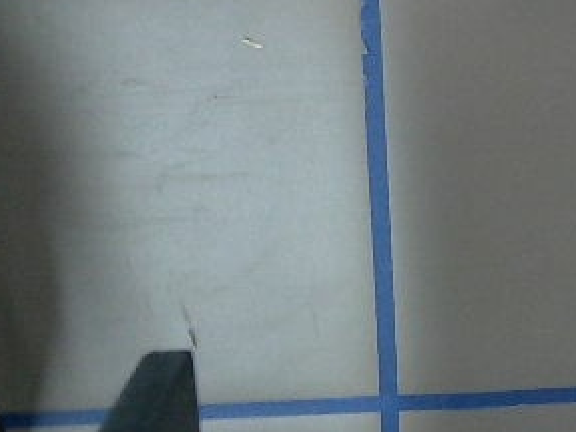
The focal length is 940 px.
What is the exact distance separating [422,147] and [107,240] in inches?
6.56

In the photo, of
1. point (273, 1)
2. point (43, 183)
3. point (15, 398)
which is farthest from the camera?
point (15, 398)

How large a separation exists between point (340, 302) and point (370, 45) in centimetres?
13.5

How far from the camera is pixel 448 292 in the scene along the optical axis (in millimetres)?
486

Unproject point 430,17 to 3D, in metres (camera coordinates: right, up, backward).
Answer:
(0.068, 0.095, -0.441)

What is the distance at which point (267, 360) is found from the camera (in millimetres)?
509

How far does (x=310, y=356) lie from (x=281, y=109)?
0.134 m

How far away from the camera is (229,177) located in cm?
47.8

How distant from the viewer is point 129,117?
1.550 feet

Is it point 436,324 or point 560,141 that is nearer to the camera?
point 560,141

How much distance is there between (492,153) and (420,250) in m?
0.062

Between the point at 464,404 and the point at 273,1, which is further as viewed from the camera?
the point at 464,404

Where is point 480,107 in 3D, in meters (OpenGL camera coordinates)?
(0.094, 0.053, -0.452)

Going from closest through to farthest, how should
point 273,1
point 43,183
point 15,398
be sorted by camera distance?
point 273,1 → point 43,183 → point 15,398

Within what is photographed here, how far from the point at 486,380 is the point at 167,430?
0.396 m

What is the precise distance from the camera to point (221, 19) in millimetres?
452

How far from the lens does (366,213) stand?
0.477 metres

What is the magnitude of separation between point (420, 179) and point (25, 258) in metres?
0.205

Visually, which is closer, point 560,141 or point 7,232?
point 560,141

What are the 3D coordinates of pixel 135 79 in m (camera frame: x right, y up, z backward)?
(-0.073, 0.067, -0.466)

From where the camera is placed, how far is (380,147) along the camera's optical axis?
1.524 feet

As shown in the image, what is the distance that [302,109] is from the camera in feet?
1.517

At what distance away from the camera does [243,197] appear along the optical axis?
480mm
